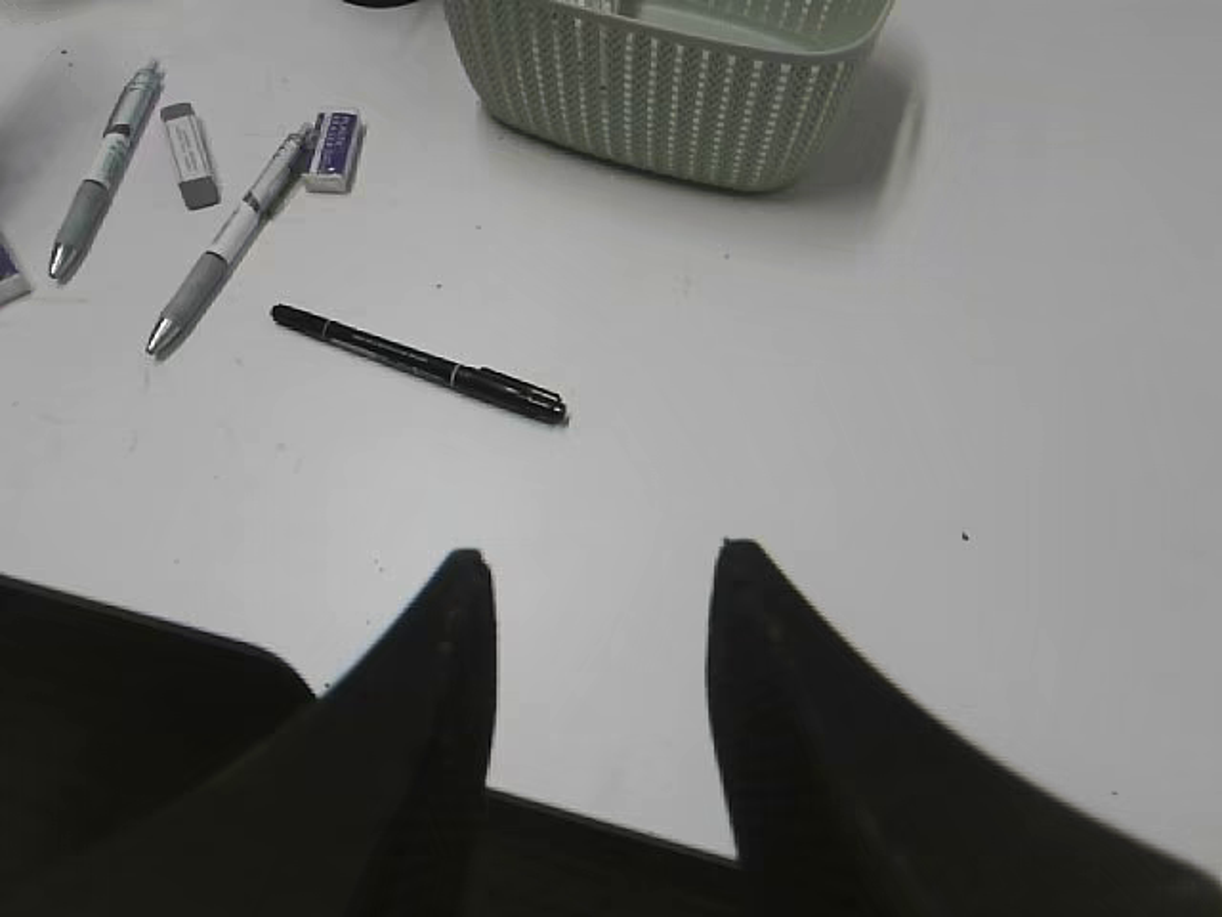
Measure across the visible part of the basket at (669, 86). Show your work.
Real span ≈ 17.5 cm
Opposite edges: (478, 96), (846, 96)
Span in pixels = 846 − 478 = 368 px
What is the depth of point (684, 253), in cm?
42.9
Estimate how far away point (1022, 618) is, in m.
0.338
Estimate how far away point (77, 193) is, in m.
0.433
